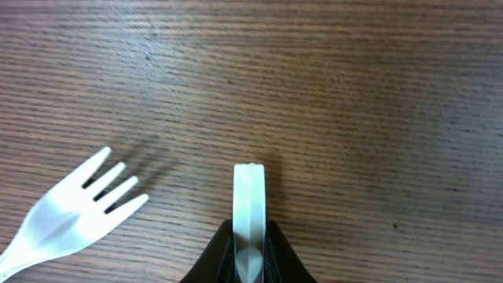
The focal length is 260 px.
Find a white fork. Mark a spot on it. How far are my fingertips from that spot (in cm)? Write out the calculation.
Where the fingertips would meet: at (249, 232), depth ~ 9.5 cm
White fork: at (67, 222), depth ~ 9.9 cm
Ahead = object depth - fingertip depth = 9.9 - 9.5 = 0.4 cm
Right of the fingertips ~ -7.1 cm
Down from the fingertips ~ -0.2 cm
Total distance = sqrt(ahead**2 + right**2 + down**2) = sqrt(0.4**2 + (-7.1)**2 + (-0.2)**2) = 7.1 cm
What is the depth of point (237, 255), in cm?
8.2
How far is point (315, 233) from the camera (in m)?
0.10
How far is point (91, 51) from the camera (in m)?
0.09
